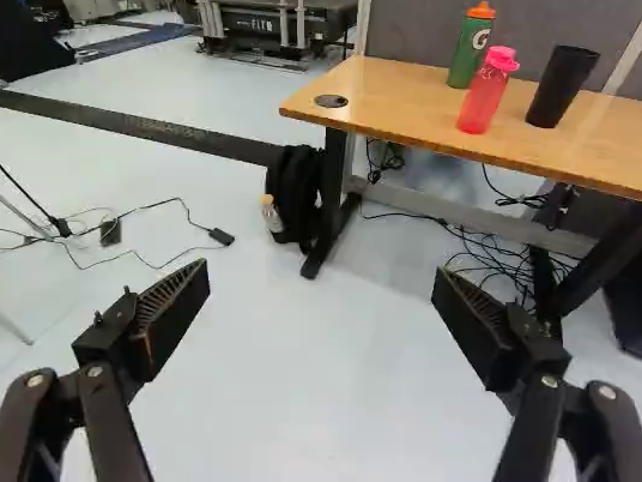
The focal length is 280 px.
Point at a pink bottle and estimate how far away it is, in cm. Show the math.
Location: (489, 90)
Edge pixels: (470, 82), (501, 97)
Span in pixels = sqrt((501 - 470)^2 + (97 - 82)^2) = 34 px
Actual span: about 7.2 cm
Depth = focal length * actual span / span in pixels = 280 * 7.2 / 34 = 59.3 cm
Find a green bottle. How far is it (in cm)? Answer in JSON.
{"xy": [472, 49], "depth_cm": 81.2}
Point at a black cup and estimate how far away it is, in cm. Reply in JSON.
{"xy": [562, 86], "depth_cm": 63.1}
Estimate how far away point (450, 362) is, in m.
0.931
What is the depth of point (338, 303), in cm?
108.5
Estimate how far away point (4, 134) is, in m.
2.012
